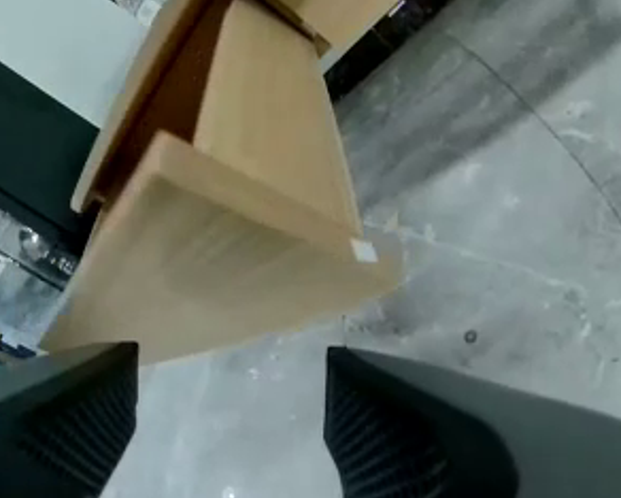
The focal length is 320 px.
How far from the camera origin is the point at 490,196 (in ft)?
1.50

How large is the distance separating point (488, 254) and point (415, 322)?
134mm

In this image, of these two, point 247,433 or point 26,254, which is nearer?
point 247,433

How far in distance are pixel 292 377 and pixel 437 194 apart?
40.1 centimetres

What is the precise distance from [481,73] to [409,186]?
0.28 meters

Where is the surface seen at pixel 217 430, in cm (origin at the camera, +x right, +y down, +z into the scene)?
(-17.9, 39.7, 64.3)

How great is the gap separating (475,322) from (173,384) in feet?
2.70

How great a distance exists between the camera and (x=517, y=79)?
48.4cm

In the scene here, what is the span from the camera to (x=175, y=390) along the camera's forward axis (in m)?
0.84

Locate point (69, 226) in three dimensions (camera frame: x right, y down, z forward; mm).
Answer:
(-588, -33, 646)

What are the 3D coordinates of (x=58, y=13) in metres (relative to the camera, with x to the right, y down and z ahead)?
(-0.909, -0.852, 0.733)

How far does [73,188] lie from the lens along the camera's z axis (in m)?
0.67

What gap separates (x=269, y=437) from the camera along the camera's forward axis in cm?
54.6

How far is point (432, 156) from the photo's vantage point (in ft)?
1.88

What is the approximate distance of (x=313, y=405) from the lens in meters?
0.52

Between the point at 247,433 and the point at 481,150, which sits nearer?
the point at 481,150

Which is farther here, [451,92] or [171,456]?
[171,456]

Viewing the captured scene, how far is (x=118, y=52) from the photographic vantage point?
0.91 meters

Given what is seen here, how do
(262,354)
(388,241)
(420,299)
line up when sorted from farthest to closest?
1. (262,354)
2. (388,241)
3. (420,299)

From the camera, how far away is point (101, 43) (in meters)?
0.87

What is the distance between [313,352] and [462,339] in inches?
10.26

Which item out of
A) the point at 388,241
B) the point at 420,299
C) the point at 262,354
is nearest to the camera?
the point at 420,299

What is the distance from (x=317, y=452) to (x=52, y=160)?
88.0 centimetres
